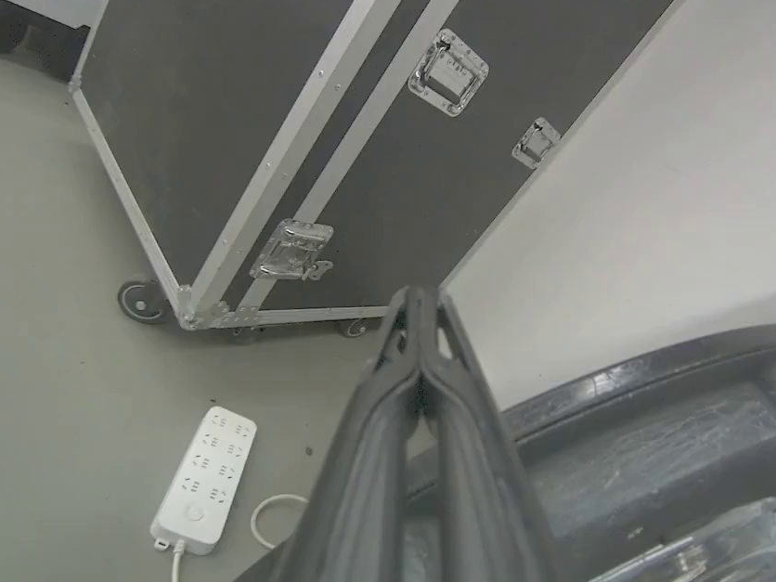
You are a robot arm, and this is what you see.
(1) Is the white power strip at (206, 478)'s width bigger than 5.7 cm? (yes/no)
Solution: yes
